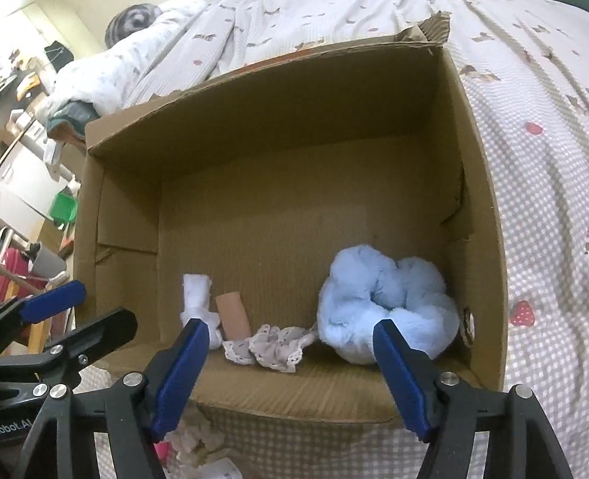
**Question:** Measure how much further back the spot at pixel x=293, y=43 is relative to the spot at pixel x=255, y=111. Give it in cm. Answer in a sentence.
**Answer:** The spot at pixel x=293, y=43 is more remote from the camera than the spot at pixel x=255, y=111 by 31.9 cm.

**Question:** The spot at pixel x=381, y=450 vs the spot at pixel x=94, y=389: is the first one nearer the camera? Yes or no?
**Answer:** yes

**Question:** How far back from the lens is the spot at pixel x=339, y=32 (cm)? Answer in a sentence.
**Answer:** Measured from the camera, the spot at pixel x=339, y=32 is 47.0 cm away.

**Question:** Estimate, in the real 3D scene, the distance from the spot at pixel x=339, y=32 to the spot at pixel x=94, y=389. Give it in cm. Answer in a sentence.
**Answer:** Between the spot at pixel x=339, y=32 and the spot at pixel x=94, y=389, the distance is 75.4 cm.

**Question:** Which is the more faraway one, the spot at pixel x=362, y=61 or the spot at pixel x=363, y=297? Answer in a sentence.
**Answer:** Of the spot at pixel x=362, y=61 and the spot at pixel x=363, y=297, the more distant from the viewpoint is the spot at pixel x=363, y=297.

